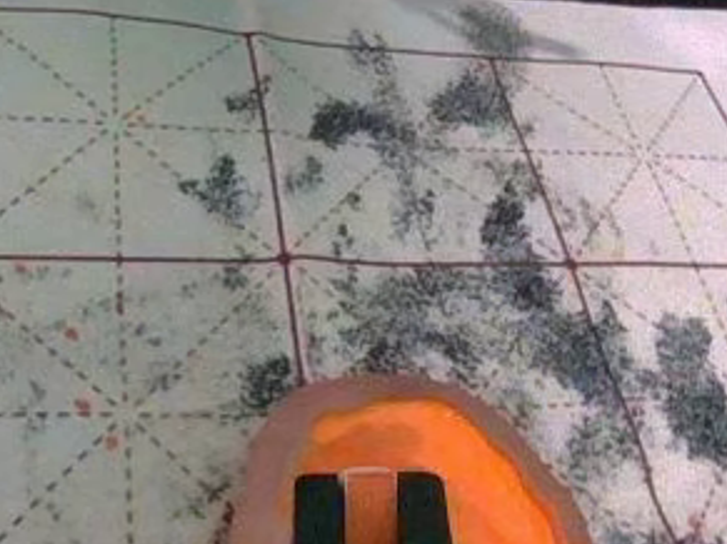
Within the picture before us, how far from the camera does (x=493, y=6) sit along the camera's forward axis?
0.404 m

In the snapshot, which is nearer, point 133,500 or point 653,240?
point 133,500

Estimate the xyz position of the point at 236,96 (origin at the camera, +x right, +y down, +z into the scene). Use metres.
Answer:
(-0.044, -0.061, 0.333)

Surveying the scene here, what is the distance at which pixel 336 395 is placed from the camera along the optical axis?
263mm

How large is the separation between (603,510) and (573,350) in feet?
0.169

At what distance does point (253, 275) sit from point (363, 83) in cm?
9.9

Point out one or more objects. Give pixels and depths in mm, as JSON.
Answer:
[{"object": "block", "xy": [370, 527], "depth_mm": 156}]

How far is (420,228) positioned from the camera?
0.323m

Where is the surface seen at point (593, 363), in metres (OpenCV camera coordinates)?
(0.071, 0.028, 0.310)

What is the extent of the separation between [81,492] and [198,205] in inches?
3.82

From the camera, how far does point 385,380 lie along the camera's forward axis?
27.0 centimetres

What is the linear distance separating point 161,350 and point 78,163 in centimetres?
7.0

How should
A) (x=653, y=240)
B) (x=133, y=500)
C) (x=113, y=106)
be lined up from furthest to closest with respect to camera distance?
(x=653, y=240)
(x=113, y=106)
(x=133, y=500)

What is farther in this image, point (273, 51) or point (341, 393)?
point (273, 51)

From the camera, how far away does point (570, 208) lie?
347mm

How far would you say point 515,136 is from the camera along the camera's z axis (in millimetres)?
362

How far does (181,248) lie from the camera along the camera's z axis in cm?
29.2

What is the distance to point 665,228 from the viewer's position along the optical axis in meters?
0.354
